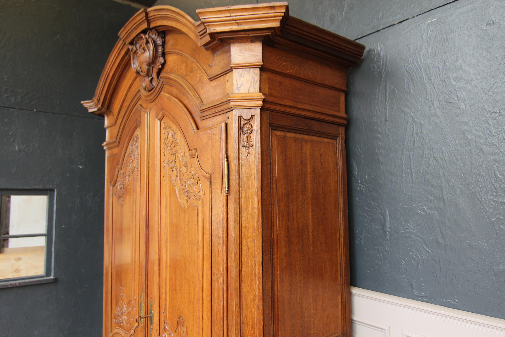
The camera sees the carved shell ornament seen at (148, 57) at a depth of 2.28 metres.
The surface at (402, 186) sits 2.02 metres from the camera.
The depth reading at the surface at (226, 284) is 1.81 metres.
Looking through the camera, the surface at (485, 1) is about 1.81 metres away.
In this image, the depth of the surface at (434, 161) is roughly 1.92 metres.
